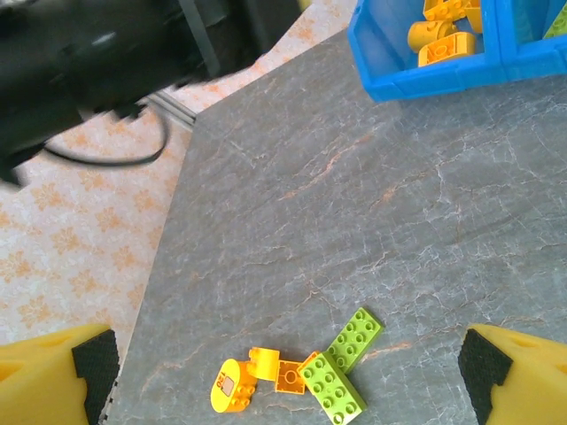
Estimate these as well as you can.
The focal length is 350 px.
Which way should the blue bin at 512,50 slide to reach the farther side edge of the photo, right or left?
left

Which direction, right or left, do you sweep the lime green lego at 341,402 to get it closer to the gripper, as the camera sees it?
left

